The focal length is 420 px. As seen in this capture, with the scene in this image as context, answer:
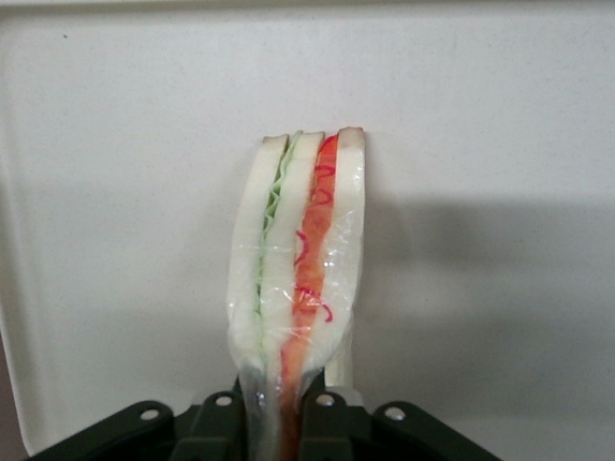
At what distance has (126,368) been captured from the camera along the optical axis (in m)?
0.24

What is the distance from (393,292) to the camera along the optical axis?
200 millimetres

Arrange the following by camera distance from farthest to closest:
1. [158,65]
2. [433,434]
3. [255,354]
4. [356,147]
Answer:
[158,65], [356,147], [255,354], [433,434]

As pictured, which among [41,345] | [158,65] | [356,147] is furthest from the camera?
[41,345]

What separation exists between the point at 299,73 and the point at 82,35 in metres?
0.10

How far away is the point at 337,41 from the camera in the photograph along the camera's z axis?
179 mm

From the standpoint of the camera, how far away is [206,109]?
194 mm

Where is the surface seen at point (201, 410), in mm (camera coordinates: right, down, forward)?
(-29, 49, 114)

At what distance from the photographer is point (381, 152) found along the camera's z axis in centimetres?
18.6

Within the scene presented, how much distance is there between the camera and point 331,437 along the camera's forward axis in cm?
9.4

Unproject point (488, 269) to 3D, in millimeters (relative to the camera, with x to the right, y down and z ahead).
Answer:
(84, 18, 190)

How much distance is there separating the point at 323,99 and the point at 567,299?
0.474 ft

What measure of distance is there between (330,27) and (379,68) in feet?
0.09

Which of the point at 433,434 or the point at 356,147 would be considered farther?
the point at 356,147

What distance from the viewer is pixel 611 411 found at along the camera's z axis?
19.6 cm

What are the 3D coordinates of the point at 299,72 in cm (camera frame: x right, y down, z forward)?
(-0.3, -7.0, 18.4)

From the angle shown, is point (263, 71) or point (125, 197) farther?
point (125, 197)

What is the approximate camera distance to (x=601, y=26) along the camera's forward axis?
162 mm

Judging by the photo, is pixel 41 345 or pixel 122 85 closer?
pixel 122 85

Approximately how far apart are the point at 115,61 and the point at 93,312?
0.13 m

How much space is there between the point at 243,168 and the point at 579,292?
0.543 ft

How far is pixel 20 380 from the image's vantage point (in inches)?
9.44

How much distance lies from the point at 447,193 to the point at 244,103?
0.330ft
